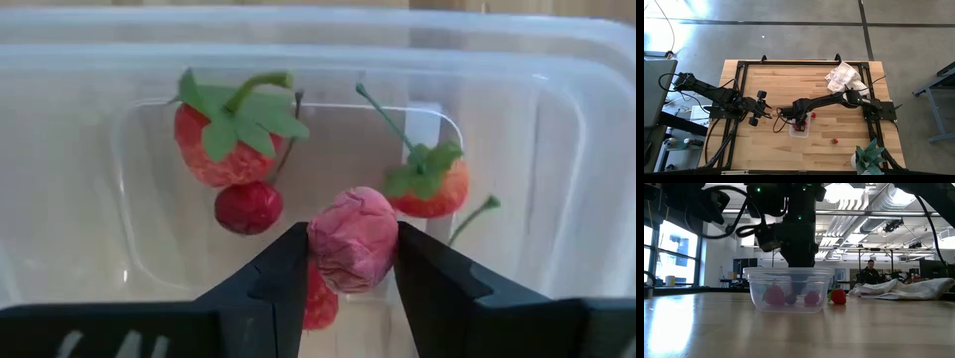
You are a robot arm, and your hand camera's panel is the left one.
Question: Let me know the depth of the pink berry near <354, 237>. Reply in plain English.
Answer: Along the camera's viewing axis, the pink berry near <354, 237> is 0.090 m out.

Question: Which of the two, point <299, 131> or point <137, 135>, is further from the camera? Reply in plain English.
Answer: Checking point <299, 131> against point <137, 135>, the farther from the camera turns out to be point <137, 135>.

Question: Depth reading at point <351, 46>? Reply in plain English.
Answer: Point <351, 46> appears at a camera distance of 0.119 m.

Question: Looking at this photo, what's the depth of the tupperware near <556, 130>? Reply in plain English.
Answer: The depth of the tupperware near <556, 130> is 0.123 m.

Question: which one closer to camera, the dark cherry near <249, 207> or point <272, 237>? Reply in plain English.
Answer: Between the dark cherry near <249, 207> and point <272, 237>, the one that comes first in depth is the dark cherry near <249, 207>.

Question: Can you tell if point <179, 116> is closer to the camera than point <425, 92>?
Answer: Yes.

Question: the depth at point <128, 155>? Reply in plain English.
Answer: In this image, the depth of point <128, 155> is roughly 0.139 m.

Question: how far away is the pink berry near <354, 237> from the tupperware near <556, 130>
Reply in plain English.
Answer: Measured point to point, the tupperware near <556, 130> and the pink berry near <354, 237> are 0.095 m apart.

